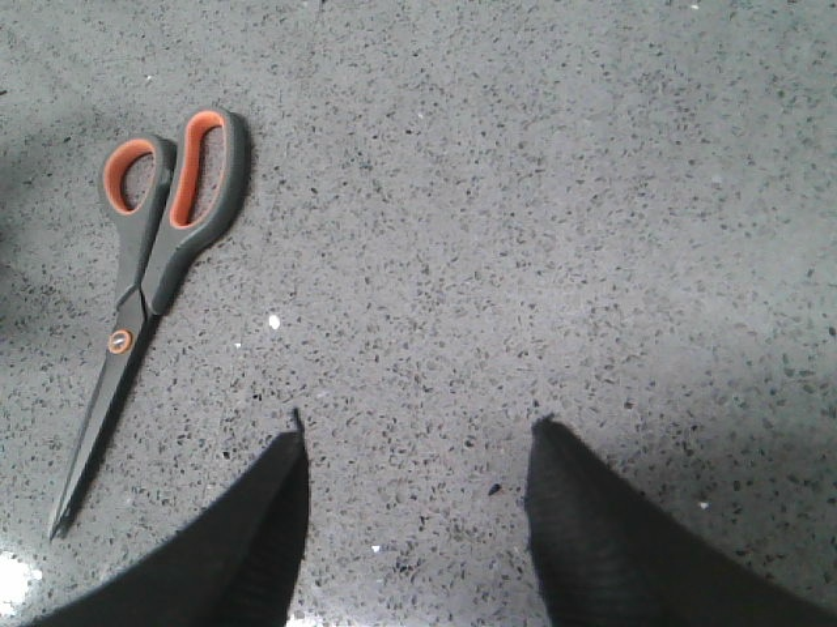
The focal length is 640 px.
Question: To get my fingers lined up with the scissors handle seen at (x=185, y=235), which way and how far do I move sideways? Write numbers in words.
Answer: Left: four inches

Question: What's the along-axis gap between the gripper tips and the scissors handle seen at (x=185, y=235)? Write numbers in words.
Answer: Seven inches

